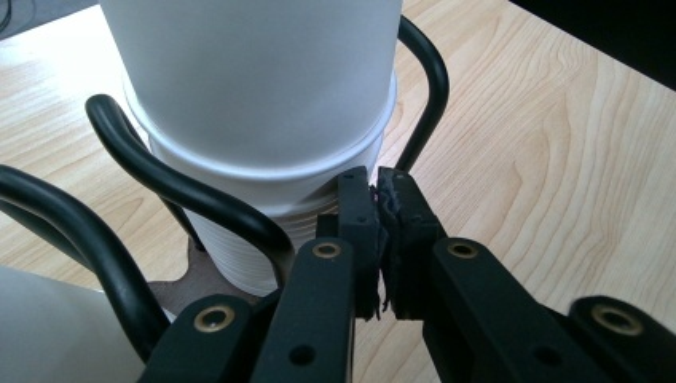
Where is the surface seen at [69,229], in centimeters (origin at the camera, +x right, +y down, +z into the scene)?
(-5.0, 0.7, 6.4)

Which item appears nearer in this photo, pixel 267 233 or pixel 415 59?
pixel 267 233

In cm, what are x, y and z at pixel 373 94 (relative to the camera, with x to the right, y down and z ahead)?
(0.8, -2.1, 7.6)

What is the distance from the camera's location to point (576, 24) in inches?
16.32

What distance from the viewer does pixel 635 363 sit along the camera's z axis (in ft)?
0.160

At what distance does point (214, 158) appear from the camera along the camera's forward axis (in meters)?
0.073

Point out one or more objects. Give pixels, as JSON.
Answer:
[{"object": "black wire holder", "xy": [160, 171]}]

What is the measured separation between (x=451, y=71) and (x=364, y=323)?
22.7 cm

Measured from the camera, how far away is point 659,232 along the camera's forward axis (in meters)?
0.240

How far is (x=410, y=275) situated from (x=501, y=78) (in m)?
0.286

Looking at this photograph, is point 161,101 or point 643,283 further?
point 643,283

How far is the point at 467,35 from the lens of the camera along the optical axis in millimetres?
332

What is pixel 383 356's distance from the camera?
0.589 ft

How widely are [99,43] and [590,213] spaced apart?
1.274ft

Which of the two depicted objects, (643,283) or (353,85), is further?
(643,283)

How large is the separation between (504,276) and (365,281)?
0.092 feet

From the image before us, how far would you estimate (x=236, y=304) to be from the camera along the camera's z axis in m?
0.061

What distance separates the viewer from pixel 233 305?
0.060 metres
